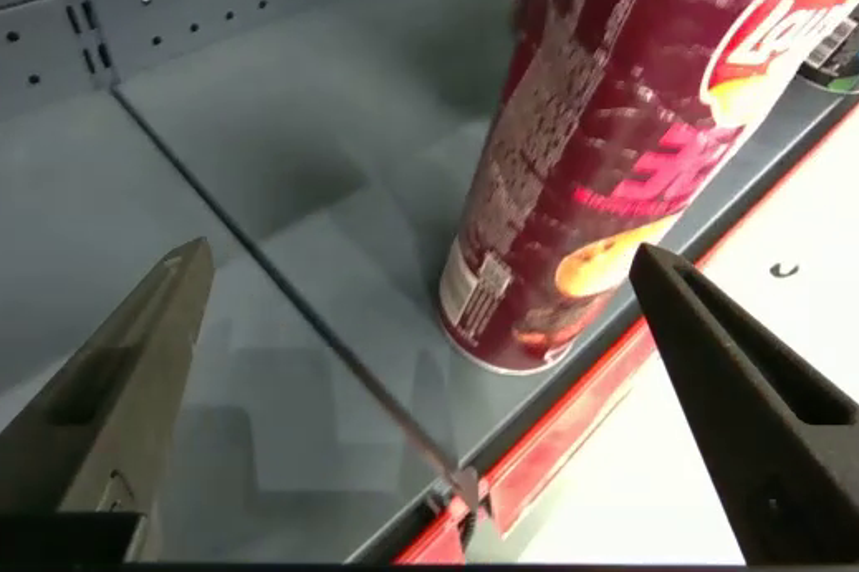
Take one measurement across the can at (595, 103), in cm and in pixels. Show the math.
Physical span ~ 6.4 cm
Opposite edges: (518, 38), (697, 189)
Span in the image = sqrt((697 - 518)**2 + (189 - 38)**2) = 234 px
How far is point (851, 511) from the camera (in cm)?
6.6
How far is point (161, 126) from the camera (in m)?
0.313
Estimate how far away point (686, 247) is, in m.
0.301
